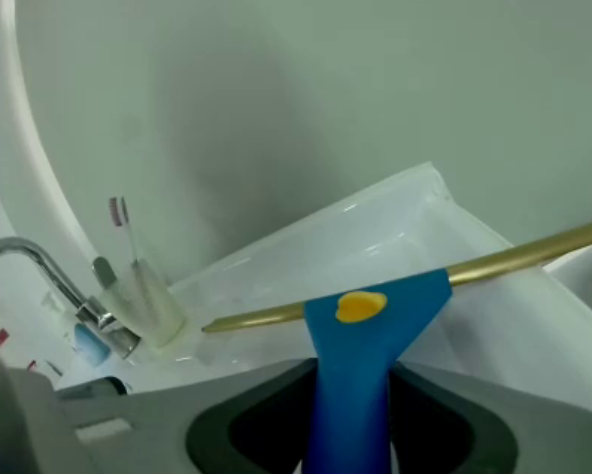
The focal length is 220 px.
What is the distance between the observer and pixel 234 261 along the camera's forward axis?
0.882 feet

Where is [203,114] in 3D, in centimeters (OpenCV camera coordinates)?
(-15.4, -19.3, 34.6)

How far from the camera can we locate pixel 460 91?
24.9 cm

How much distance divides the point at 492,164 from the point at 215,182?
0.47 metres

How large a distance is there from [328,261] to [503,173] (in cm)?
34.9

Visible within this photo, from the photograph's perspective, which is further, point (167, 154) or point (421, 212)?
point (167, 154)

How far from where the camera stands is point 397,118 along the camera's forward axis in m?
0.29

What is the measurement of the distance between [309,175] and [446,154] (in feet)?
0.73

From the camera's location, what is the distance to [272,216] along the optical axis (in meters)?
0.40

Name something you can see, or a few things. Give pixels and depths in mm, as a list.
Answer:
- squeegee [358, 321]: 106 mm

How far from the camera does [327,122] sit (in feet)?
1.04

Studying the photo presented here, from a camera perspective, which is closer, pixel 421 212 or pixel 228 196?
pixel 421 212

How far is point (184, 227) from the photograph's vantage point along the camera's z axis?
1.441 feet

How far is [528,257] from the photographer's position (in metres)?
0.09

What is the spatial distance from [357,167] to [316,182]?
6.8 centimetres

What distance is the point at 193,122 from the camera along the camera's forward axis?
356 millimetres

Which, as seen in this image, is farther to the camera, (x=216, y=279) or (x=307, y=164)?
(x=307, y=164)

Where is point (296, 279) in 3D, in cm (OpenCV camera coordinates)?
(-0.1, 4.8, 25.5)
